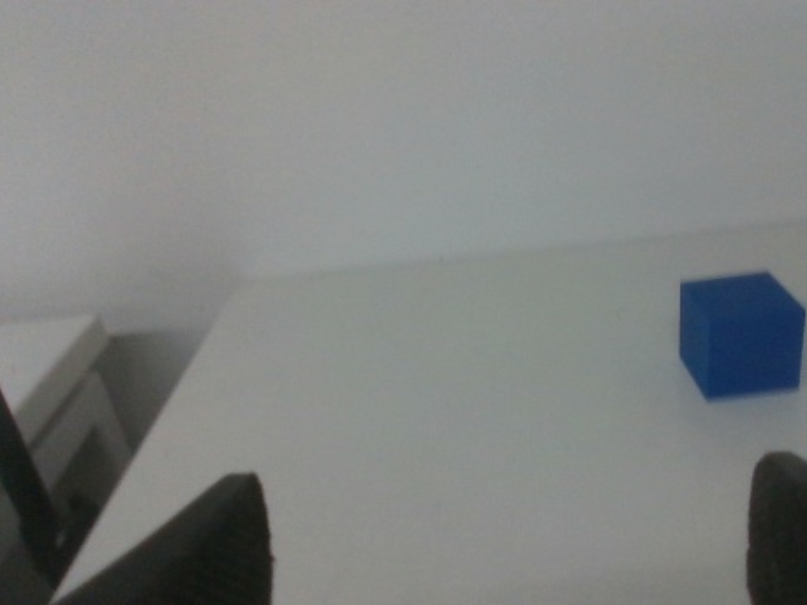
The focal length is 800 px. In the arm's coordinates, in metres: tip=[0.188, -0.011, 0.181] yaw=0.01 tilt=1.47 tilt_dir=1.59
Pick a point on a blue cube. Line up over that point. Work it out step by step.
Blue cube: at (742, 334)
Where the gripper would land: below the image
Offset right in the image ~ 0.119 m
Offset up in the image ~ 0.279 m
Image right, in the arm's axes = (cos(yaw), sin(yaw)) = (cos(0.01), sin(0.01)) = (1.000, 0.010)
Image up, in the arm's axes = (-sin(yaw), cos(yaw)) = (-0.010, 1.000)
Move = offset right * image right + offset up * image up = 0.119 * (1.000, 0.010) + 0.279 * (-0.010, 1.000) = (0.116, 0.280) m
Target = tip + move = (0.188, -0.011) + (0.116, 0.280) = (0.304, 0.269) m
Distance to move = sqrt(0.116**2 + 0.280**2) = 0.303 m
Lined up to begin with (within 0.02 m)? 0.303 >= 0.02, so no
